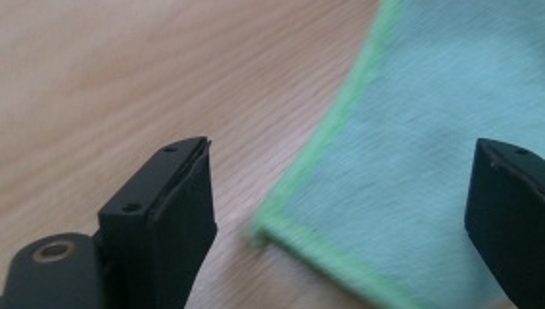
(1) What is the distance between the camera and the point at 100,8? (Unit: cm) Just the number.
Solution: 16.9
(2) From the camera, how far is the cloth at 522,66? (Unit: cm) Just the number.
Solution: 13.8
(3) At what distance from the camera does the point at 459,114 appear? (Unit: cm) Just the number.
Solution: 12.7
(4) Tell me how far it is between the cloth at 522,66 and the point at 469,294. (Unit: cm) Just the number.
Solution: 8.2
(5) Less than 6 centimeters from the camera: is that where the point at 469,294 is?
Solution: No.
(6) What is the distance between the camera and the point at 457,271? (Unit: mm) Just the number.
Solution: 109
